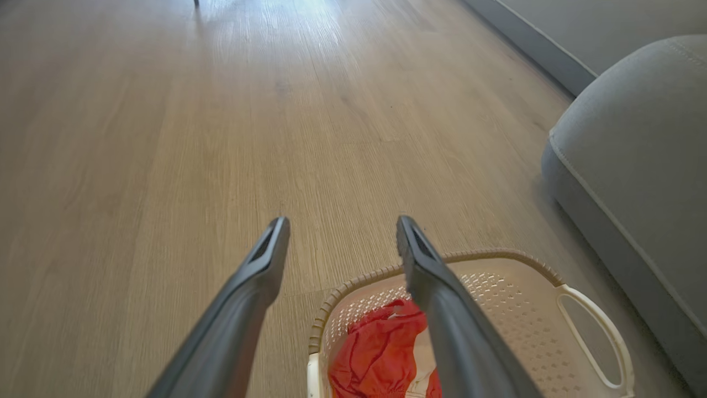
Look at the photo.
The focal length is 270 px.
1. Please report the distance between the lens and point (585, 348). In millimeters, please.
273mm.
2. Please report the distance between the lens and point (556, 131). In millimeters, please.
513mm.
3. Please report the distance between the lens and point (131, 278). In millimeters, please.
391mm.
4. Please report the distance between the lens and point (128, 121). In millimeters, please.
569mm.
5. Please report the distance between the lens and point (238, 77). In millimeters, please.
709mm.
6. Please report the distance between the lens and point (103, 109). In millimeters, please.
582mm.
